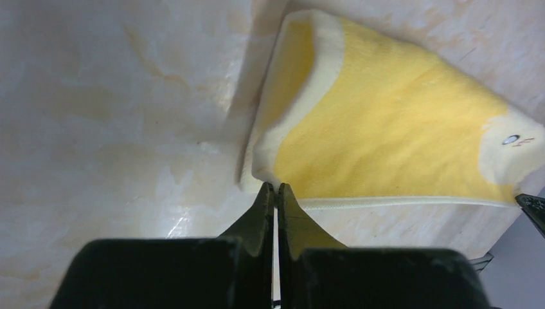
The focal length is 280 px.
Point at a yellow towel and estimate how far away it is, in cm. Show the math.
Position in the image: (381, 131)
Edges: (382, 204), (424, 49)
Apparent span = √((424 − 382)² + (204 − 49)²) = 161 px
Actual span ≈ 13.8 cm
Depth = focal length × actual span / apparent span = 280 × 13.8 / 161 = 24.0 cm
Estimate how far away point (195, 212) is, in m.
0.18
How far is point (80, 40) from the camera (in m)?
0.11
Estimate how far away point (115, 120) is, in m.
0.13
